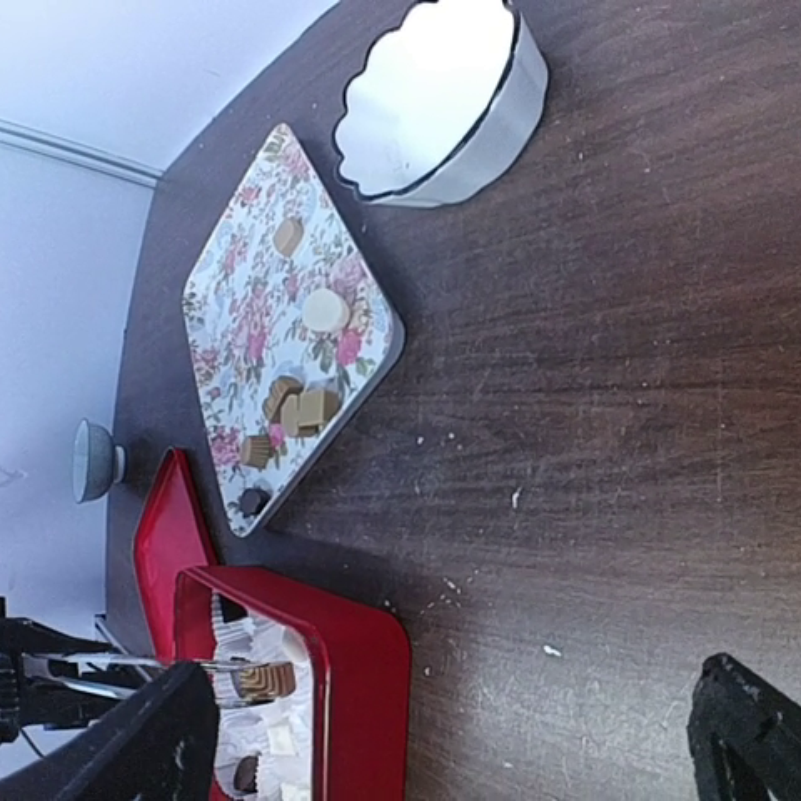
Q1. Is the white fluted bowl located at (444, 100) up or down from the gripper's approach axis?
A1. up

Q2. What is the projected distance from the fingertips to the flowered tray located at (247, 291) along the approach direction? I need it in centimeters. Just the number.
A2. 38.6

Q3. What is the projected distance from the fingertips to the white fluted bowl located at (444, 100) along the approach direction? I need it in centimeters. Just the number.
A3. 29.3

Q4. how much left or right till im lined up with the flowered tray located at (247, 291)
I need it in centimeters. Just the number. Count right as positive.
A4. -16.7

